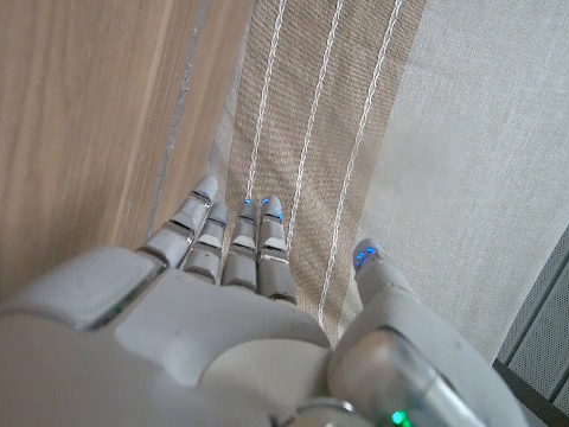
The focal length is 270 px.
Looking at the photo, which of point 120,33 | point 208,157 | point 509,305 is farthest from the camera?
point 509,305

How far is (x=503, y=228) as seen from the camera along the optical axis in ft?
2.101

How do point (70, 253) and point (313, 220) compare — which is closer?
point (70, 253)

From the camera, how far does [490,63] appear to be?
563 mm

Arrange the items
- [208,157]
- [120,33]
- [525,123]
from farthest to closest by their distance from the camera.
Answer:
[525,123]
[208,157]
[120,33]

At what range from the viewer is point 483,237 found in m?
0.645

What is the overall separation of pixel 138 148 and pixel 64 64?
0.103 metres

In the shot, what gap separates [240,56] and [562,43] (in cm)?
62.1

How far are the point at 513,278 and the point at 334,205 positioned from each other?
0.463 m

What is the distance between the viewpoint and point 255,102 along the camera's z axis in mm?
533

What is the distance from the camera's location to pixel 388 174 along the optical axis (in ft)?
1.967

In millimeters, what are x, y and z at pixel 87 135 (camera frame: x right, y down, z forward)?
(-123, -44, 157)

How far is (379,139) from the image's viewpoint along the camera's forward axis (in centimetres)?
58.0

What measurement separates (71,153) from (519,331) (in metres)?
1.740

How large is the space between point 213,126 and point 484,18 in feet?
1.782

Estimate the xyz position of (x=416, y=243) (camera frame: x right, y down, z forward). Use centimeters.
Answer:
(30.4, 6.6, 64.1)

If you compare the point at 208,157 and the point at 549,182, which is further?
the point at 549,182

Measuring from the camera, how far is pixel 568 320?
1.159 meters

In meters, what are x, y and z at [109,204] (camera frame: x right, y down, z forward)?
(-0.143, -0.007, 0.206)

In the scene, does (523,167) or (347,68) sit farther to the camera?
(523,167)

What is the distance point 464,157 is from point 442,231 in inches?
6.12

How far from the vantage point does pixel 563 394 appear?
3.652ft

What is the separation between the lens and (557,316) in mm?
1190
